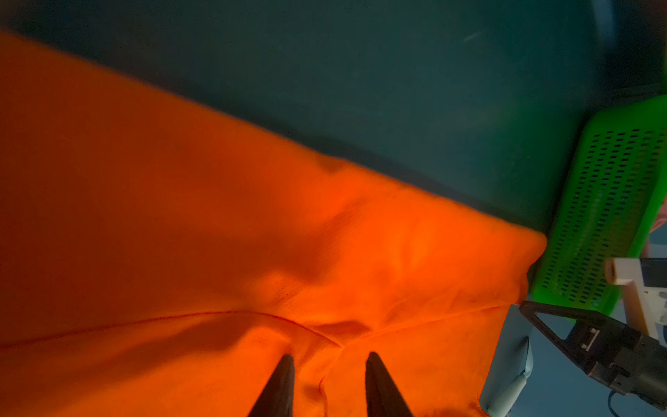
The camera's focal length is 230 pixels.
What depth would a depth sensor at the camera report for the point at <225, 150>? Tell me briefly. About 8.4 centimetres from the camera.
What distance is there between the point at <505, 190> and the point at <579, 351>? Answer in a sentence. The distance is about 22.0 centimetres.
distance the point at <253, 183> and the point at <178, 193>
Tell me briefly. Somewhere around 2.6 centimetres.
